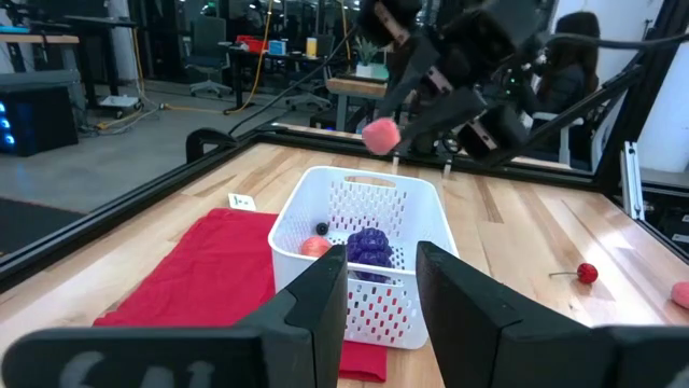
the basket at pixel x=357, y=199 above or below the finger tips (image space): above
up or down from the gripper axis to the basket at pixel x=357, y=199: down
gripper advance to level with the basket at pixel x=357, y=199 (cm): 33.2
